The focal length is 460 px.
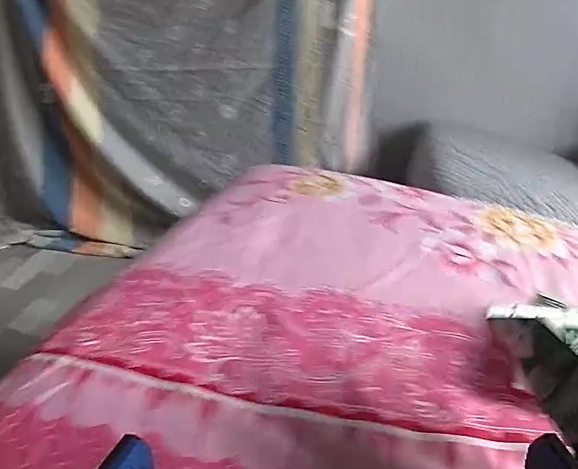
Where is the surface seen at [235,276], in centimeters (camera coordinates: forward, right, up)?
(37.6, -4.4, -3.3)

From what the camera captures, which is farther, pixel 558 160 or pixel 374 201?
pixel 558 160

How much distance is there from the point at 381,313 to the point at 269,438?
0.15 meters

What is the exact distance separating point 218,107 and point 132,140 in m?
0.33

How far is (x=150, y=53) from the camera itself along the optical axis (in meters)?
1.38

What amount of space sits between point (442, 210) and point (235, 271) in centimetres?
28.9

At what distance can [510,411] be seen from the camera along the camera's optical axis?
0.26 meters

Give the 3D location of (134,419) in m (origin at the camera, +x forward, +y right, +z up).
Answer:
(0.234, -0.089, -0.100)

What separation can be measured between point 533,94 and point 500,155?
48.6 centimetres

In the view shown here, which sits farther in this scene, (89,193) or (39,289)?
(89,193)

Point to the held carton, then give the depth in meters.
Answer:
[569,366], 0.190 meters

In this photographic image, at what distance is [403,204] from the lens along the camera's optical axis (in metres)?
0.55

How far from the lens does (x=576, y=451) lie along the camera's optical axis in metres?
0.15

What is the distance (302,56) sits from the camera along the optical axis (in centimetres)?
130.3

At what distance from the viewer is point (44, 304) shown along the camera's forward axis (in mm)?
1263

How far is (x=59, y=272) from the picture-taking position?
1418 mm

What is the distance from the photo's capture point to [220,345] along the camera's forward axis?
30.0 cm

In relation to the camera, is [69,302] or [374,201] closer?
[374,201]
